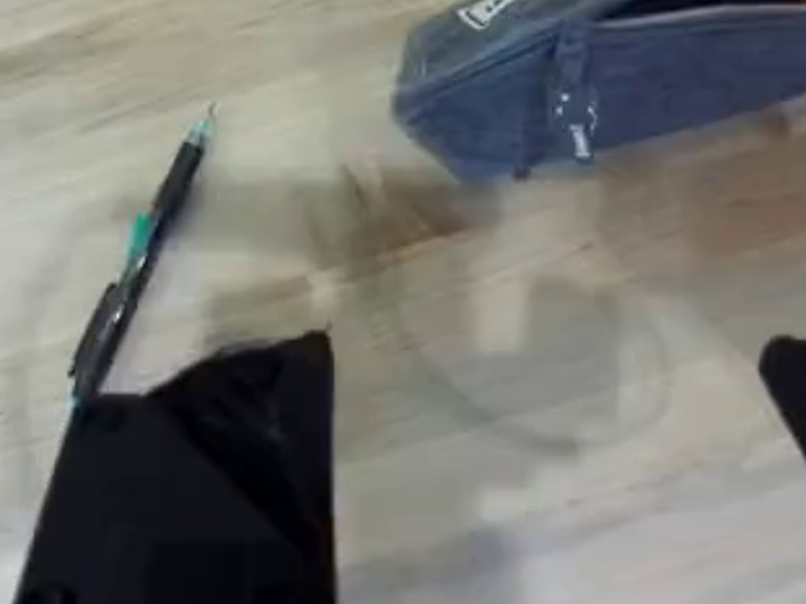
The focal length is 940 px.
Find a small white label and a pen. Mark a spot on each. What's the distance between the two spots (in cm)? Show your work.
Small white label: pixel (480, 14), depth: about 40.2 cm
Pen: pixel (117, 304), depth: about 42.8 cm
Difference in the image plane: about 20.3 cm
Depth difference = 42.8 - 40.2 = 2.6 cm
Total distance = sqrt(difference in the image plane^2 + depth difference^2) = sqrt(20.3^2 + 2.6^2) = 20.5 cm
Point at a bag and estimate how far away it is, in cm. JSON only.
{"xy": [646, 40], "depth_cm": 35.8}
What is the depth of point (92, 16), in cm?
43.7
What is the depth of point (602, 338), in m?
0.45
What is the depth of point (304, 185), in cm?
44.2
